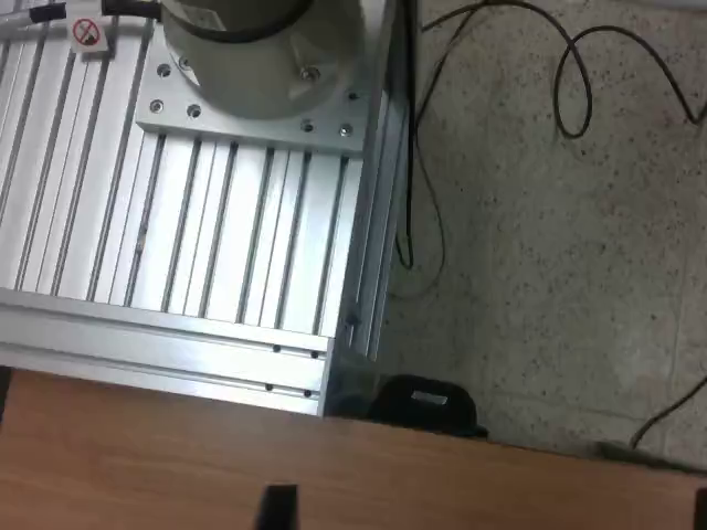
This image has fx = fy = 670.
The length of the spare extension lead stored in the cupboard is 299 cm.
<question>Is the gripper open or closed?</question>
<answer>The gripper looks open, as the dark tips at the bottom edge are set well apart.</answer>
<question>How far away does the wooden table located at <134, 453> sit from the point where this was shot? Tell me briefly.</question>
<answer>56.6 centimetres from the camera.</answer>
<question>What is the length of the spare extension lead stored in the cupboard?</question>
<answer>The spare extension lead is 299 cm long.</answer>
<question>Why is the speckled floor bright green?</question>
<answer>The speckled floor isn't green; it is a greyish beige.</answer>
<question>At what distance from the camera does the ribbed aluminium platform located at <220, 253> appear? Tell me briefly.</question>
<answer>Approximately 52.3 centimetres.</answer>
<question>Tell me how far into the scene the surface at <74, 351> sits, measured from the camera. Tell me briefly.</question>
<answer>Depth: 52.3 centimetres.</answer>
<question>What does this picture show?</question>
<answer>It shows a robot's base bolted to a ribbed aluminium platform beside a brown wooden surface, with black cables on a speckled floor.</answer>
